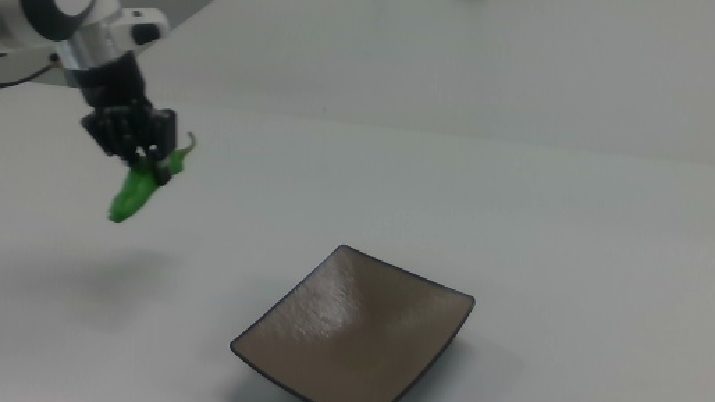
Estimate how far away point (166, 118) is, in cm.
101.6
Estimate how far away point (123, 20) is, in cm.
97.0
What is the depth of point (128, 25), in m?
0.972
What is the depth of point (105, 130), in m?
1.080
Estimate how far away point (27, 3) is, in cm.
83.6
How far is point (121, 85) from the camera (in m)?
0.994
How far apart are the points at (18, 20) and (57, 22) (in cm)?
3.7
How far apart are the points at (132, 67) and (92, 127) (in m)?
0.115
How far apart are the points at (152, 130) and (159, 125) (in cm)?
4.8
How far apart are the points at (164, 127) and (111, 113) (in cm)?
7.6
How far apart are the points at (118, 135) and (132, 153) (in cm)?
4.0
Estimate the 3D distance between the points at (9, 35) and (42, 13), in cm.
4.5
